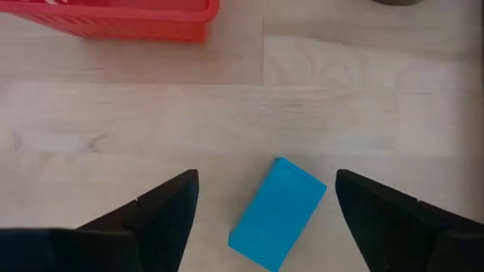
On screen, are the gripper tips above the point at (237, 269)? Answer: Yes.
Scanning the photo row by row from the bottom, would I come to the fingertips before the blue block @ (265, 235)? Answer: No.
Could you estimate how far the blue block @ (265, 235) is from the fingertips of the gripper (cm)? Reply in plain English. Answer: The blue block @ (265, 235) is located 5.4 cm from the end effector's fingertips.
